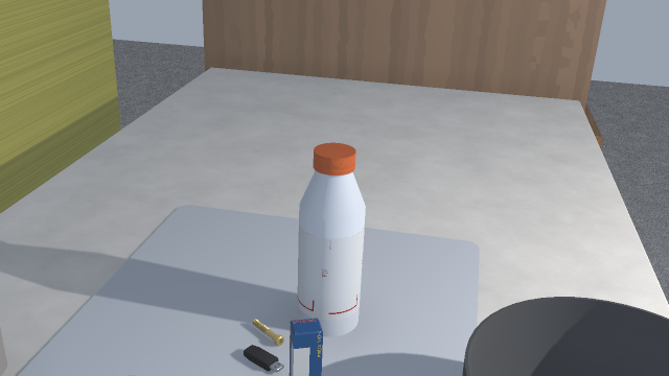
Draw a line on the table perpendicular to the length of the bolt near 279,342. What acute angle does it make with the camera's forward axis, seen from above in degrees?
47
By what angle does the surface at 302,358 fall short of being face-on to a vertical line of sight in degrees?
90
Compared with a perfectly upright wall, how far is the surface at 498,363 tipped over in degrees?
7
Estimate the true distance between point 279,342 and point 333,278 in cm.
6.4
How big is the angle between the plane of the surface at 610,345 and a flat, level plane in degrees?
85
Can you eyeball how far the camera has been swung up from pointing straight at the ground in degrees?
65
